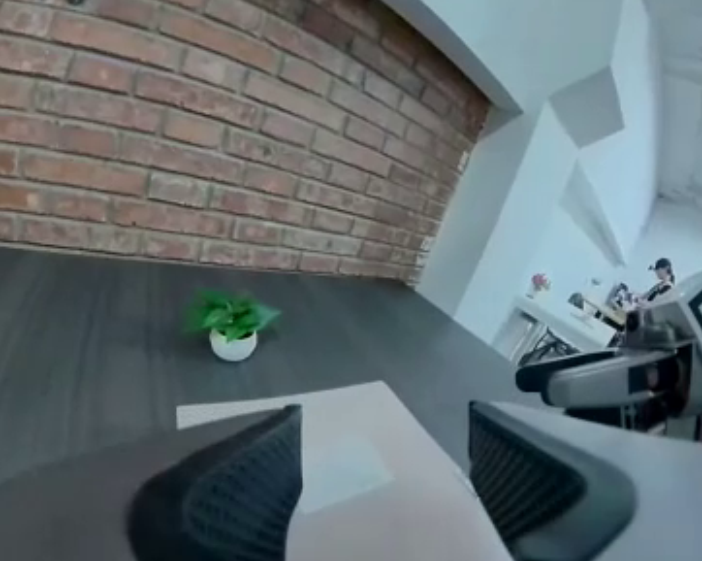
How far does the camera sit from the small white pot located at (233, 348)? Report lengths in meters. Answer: 0.375 m
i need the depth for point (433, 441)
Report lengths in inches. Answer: 11.4 in
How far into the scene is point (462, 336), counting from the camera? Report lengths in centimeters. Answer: 71.7 cm
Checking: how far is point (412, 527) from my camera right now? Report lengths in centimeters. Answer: 19.5 cm
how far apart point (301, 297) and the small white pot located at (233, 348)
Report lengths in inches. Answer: 10.4 in
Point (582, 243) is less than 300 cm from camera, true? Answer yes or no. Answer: yes
